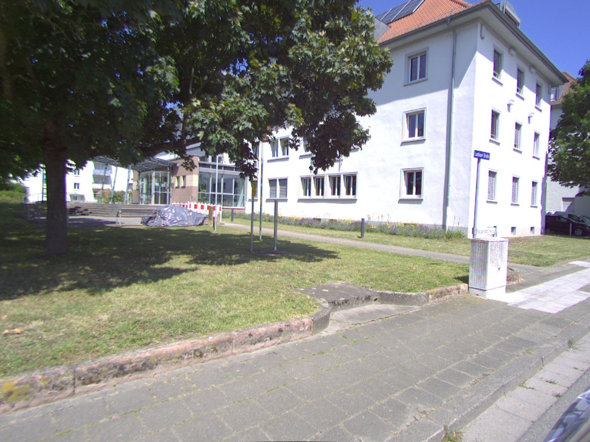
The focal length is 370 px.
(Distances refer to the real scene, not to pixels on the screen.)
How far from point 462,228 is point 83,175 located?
257 ft

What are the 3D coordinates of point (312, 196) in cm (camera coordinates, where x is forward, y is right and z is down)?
(2526, 123, -163)

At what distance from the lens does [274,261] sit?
785 cm

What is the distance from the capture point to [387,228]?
61.4ft

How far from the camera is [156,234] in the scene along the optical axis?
14493 millimetres

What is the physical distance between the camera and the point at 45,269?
22.8 ft

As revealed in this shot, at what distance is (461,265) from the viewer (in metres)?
8.69

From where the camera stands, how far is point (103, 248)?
10572mm

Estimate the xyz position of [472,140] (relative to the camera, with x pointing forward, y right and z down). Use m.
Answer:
(17.12, 8.33, -3.66)

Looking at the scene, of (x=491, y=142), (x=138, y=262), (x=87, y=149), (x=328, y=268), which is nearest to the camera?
(x=87, y=149)

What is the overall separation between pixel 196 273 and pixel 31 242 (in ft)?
27.1

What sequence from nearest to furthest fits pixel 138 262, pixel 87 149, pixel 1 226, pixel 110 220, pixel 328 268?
pixel 87 149, pixel 328 268, pixel 138 262, pixel 1 226, pixel 110 220

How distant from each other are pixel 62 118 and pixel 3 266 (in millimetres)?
3306

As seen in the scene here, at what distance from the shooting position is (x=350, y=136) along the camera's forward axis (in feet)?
25.9

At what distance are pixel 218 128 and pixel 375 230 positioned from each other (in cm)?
1436

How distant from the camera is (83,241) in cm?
1203

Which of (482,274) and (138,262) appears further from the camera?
(138,262)

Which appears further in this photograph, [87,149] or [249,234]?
[249,234]

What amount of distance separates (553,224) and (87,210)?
35354 mm

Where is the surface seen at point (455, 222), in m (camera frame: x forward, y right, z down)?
(17.68, 7.77, 0.07)

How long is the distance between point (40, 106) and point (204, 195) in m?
24.4

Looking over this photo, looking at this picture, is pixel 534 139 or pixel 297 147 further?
pixel 534 139

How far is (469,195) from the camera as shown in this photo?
17.2 m
